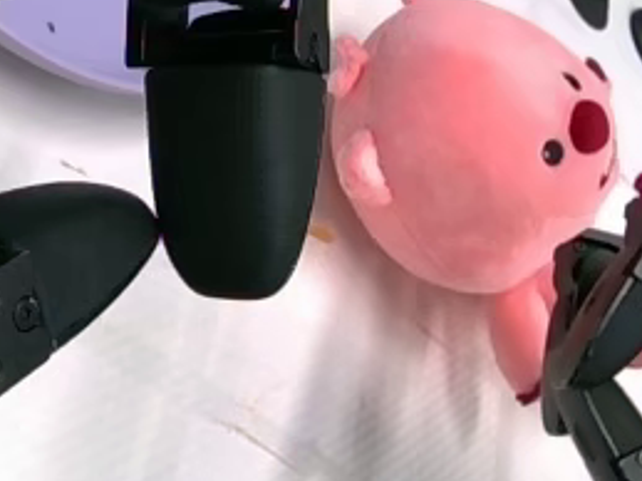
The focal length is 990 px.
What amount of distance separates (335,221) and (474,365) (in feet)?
0.34

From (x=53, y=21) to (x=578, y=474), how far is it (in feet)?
1.13

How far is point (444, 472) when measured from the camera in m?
0.44

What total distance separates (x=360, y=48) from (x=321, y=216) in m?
0.07

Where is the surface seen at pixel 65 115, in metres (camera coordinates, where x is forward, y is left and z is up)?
(0.328, 0.087, 0.043)

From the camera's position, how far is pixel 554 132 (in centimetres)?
36.5

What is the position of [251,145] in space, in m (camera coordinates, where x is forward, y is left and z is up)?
(0.139, 0.010, 0.014)

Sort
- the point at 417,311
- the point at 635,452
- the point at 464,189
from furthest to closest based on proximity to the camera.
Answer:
the point at 417,311 → the point at 464,189 → the point at 635,452

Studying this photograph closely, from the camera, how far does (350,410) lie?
40.3 centimetres

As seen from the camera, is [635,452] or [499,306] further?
[499,306]

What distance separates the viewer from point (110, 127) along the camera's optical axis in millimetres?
342

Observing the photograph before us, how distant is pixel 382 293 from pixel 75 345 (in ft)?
0.53

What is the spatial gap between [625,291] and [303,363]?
145 millimetres

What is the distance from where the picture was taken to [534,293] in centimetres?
43.1

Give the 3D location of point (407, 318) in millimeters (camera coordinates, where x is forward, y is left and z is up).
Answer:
(446, -37, -33)

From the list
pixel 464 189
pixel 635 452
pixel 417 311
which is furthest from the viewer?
pixel 417 311

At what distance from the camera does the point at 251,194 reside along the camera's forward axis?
0.14 m

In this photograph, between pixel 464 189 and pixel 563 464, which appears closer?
pixel 464 189

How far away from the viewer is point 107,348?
1.054ft

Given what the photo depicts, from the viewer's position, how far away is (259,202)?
0.14 m

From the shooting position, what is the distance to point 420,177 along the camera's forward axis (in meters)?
0.37

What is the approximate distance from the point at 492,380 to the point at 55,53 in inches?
10.39
